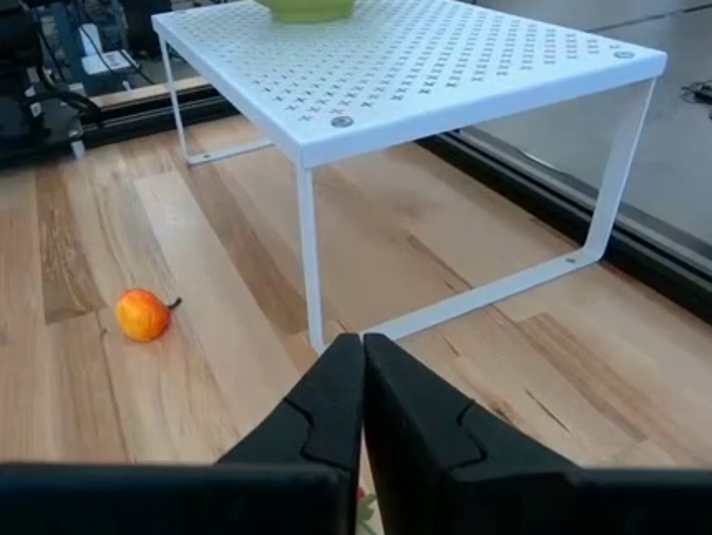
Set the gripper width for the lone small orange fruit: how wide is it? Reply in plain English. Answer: For the lone small orange fruit, the width is 1.3 inches.
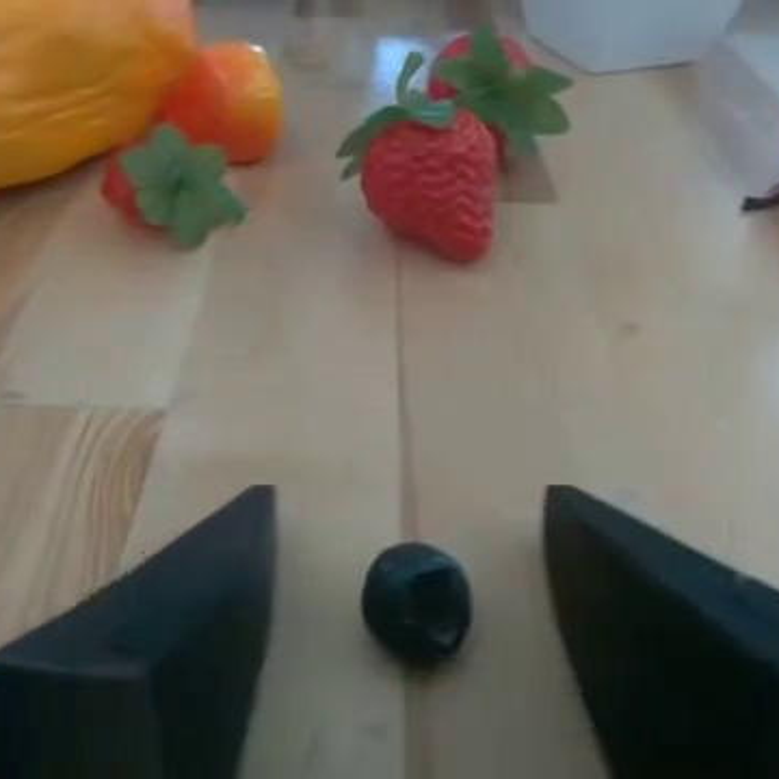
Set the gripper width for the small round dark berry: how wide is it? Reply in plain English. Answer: For the small round dark berry, the width is 0.6 inches.
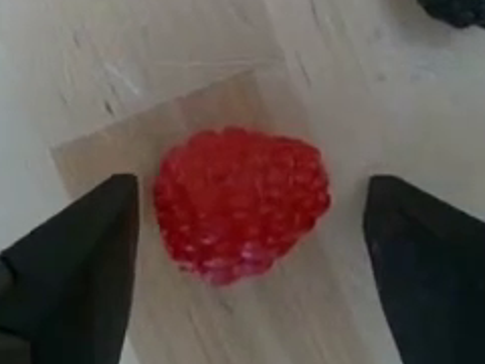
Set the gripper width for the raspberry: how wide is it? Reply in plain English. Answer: For the raspberry, the width is 1.0 inches.
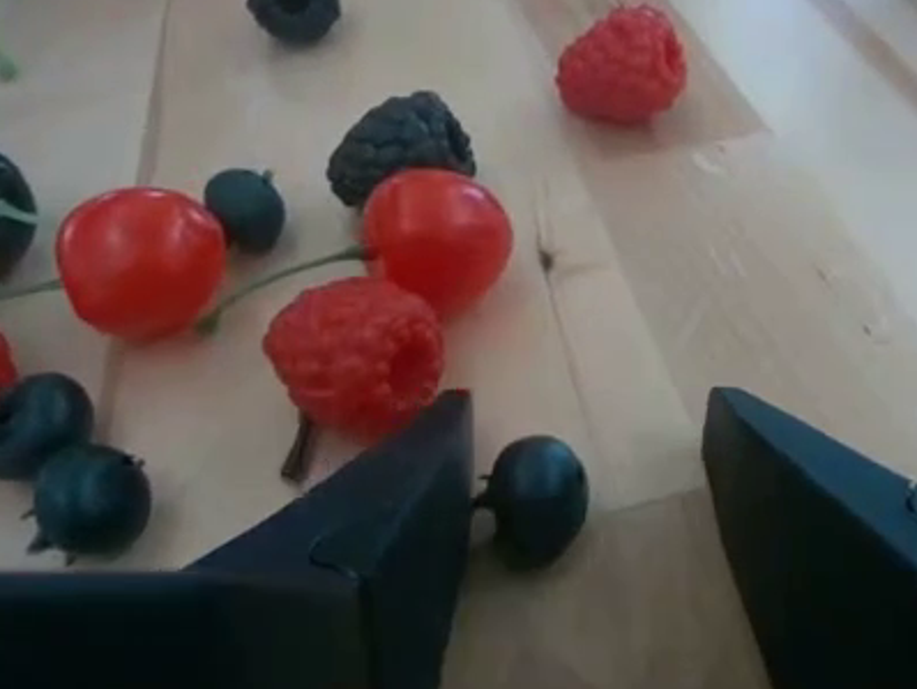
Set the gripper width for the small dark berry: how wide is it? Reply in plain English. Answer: For the small dark berry, the width is 0.5 inches.
